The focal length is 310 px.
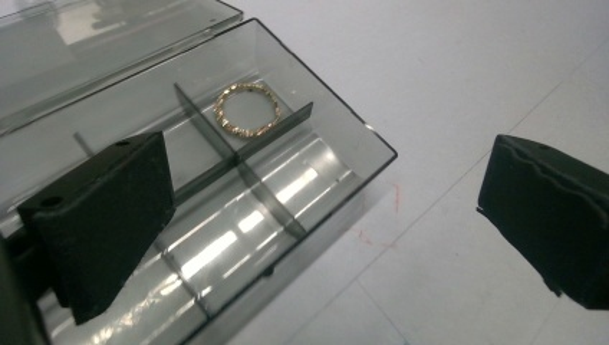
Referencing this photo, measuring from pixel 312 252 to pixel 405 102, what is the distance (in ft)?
0.454

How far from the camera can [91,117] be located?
0.164m

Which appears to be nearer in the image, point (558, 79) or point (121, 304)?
point (121, 304)

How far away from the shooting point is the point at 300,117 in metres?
0.199

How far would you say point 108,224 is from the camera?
0.064 metres

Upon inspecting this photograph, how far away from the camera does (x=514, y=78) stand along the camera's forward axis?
27.4 centimetres

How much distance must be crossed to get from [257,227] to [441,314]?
0.116 meters

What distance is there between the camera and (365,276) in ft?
0.585

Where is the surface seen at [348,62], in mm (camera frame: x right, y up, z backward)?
(35, 88, -249)

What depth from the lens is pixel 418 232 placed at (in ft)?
0.642

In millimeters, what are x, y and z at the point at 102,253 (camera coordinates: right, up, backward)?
(-41, -16, -62)

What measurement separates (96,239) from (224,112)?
15.6 cm

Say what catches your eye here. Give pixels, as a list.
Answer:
- gold ring (246, 109)

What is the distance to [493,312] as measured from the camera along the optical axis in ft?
0.594

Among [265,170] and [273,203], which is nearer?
[273,203]

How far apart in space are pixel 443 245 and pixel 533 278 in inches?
2.40

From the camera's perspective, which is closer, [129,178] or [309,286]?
[129,178]

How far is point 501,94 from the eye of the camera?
26.3 cm
